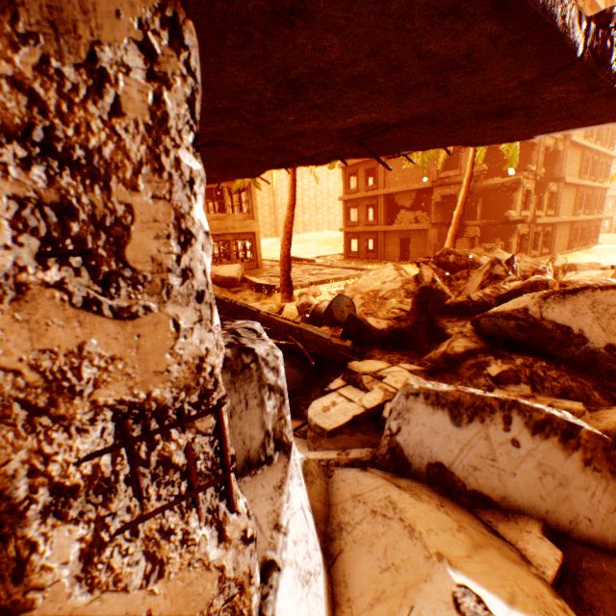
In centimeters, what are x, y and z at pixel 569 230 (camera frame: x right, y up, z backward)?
(2458, 729, -2897)

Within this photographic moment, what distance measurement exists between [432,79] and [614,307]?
358cm

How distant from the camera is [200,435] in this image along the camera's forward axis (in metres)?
0.86

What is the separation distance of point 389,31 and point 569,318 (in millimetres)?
3878

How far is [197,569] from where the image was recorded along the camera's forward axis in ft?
2.82

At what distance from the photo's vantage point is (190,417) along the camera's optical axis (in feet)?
2.63

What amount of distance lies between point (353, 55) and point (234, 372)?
168 cm

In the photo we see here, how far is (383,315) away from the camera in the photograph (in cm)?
618

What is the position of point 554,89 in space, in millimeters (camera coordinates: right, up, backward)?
(1641, 1455, -2047)

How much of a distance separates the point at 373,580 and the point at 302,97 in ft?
8.70

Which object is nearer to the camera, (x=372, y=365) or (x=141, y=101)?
(x=141, y=101)

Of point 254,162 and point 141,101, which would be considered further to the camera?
point 254,162

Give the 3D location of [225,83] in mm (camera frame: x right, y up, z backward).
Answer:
(-437, 1193, -1635)

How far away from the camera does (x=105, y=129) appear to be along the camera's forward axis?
0.58m

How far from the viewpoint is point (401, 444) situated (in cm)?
229

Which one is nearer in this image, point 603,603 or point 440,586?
point 440,586

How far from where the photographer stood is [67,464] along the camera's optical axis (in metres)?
0.65

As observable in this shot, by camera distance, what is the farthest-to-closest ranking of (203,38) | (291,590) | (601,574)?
(601,574), (203,38), (291,590)

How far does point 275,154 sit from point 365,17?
2.31 m

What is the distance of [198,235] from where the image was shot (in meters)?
0.72

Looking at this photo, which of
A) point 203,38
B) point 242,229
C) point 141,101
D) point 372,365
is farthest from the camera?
point 242,229

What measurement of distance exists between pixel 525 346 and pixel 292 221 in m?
10.4

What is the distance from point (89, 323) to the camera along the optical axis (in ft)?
2.01
